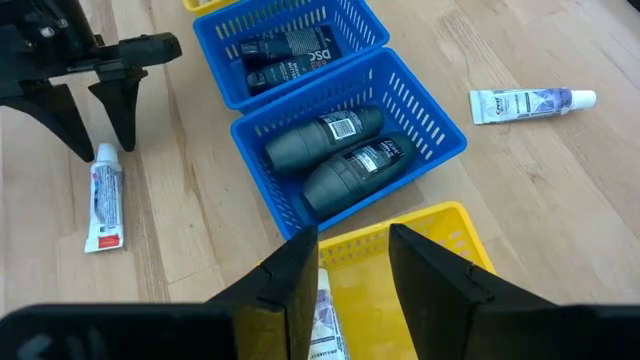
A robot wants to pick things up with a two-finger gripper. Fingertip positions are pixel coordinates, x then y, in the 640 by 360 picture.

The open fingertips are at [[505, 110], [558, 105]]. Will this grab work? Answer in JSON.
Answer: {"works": false, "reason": "too_narrow"}

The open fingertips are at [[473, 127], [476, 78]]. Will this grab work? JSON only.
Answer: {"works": false, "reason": "slips"}

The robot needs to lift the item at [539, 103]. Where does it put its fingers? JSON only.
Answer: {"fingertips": [[531, 86], [532, 130]]}

